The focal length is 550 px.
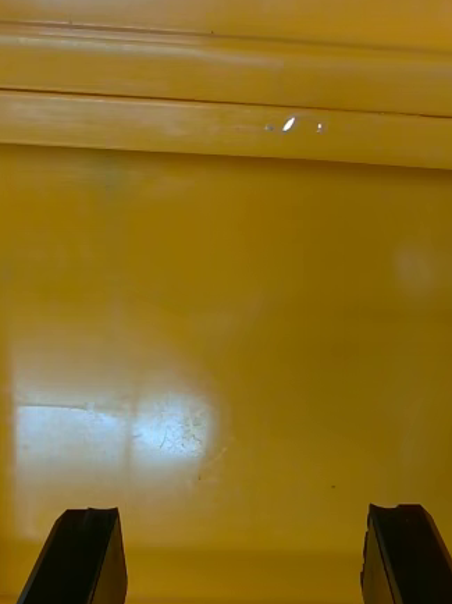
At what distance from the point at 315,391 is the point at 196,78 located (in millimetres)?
167

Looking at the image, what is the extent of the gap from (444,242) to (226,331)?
0.107 meters

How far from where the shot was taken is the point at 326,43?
205 mm

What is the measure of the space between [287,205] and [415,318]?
8.2 centimetres

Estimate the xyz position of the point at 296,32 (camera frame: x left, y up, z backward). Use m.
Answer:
(-0.027, 0.104, -0.204)

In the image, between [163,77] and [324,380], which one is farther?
[324,380]

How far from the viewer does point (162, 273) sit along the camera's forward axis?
247 millimetres

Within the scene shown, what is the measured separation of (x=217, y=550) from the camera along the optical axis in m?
0.314

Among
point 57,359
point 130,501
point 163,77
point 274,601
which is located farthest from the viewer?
point 274,601

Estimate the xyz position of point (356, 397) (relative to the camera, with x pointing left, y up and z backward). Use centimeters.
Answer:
(-6.5, -4.7, -27.1)

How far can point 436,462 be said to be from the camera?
0.287m

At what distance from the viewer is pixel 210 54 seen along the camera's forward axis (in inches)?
5.95

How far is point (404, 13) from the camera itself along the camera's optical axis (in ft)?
0.657

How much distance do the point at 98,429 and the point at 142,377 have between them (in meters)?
0.038

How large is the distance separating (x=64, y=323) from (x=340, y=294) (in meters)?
0.128

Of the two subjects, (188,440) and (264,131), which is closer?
(264,131)

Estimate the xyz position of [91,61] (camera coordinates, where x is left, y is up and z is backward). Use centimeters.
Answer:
(3.8, 6.8, -15.3)

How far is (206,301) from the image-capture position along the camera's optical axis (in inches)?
9.92

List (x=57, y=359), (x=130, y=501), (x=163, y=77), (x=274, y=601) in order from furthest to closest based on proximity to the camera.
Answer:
(x=274, y=601) → (x=130, y=501) → (x=57, y=359) → (x=163, y=77)

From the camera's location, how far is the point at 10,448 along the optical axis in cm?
28.8

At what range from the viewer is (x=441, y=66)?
150 millimetres

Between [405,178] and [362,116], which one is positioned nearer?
[362,116]

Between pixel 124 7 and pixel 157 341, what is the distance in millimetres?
143
